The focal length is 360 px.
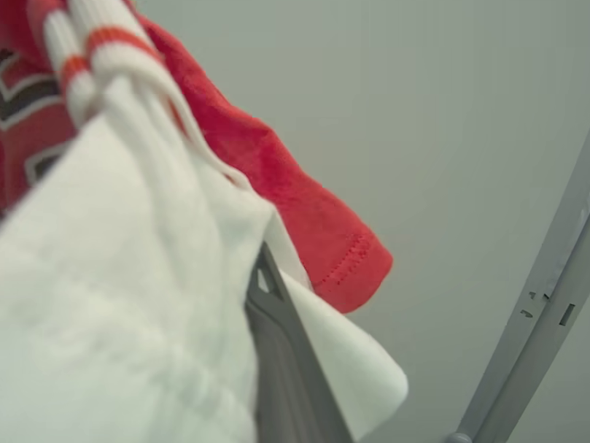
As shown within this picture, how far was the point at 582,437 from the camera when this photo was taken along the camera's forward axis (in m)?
0.608

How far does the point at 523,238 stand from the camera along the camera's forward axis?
22.64 inches

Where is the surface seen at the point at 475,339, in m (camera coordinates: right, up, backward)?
(0.286, -0.190, -0.609)

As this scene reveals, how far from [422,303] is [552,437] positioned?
308 millimetres

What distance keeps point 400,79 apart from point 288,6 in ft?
0.636

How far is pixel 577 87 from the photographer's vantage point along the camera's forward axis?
0.528m

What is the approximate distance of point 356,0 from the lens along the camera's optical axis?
0.532m

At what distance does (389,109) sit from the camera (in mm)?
562

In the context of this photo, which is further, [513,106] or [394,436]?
[394,436]

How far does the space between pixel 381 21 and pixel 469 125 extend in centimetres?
19.1

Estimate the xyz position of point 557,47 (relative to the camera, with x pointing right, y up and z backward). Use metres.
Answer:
(0.336, 0.224, -0.520)

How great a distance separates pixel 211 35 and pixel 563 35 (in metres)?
0.479

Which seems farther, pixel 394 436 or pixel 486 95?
pixel 394 436

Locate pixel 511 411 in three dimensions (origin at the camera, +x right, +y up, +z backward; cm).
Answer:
(35.3, -31.2, -61.8)

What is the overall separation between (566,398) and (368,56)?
610 millimetres

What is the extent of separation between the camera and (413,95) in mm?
554

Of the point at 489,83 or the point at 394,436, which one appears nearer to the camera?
the point at 489,83

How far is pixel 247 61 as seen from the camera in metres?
0.569

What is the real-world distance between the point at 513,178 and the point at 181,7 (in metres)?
0.560

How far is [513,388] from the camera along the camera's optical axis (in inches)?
24.13

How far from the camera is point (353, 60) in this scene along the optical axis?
55.2cm
